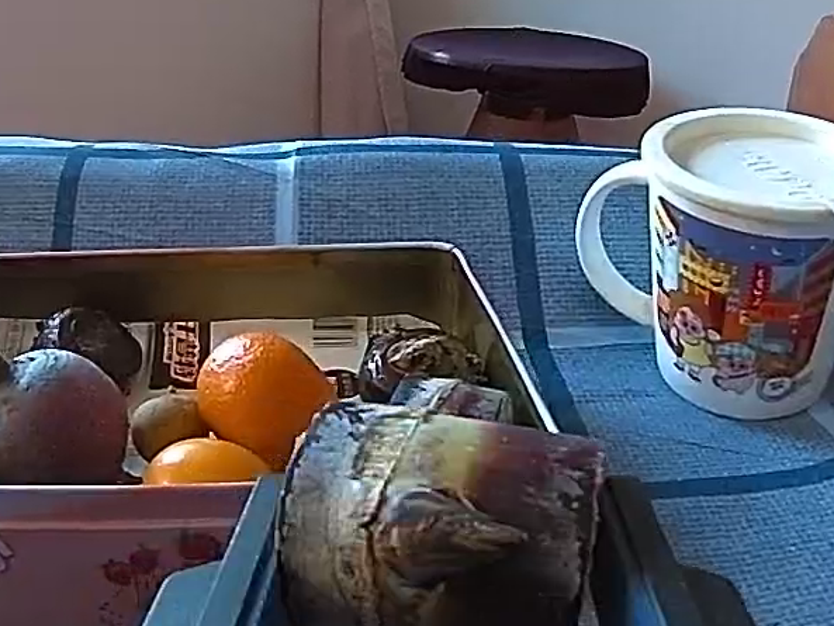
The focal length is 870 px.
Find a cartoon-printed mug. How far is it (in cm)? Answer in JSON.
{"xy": [764, 204], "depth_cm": 26.8}
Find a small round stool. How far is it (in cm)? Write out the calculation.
Position in the image: (529, 78)
Opposite edges: (418, 85), (649, 85)
Size in the image = 649 - 418 = 231 px
True size: about 54.9 cm
Depth = focal length * true size / size in the image = 870 * 54.9 / 231 = 206.8 cm
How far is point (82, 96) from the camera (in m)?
1.66
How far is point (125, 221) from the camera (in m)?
0.37
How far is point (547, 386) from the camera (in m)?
0.34
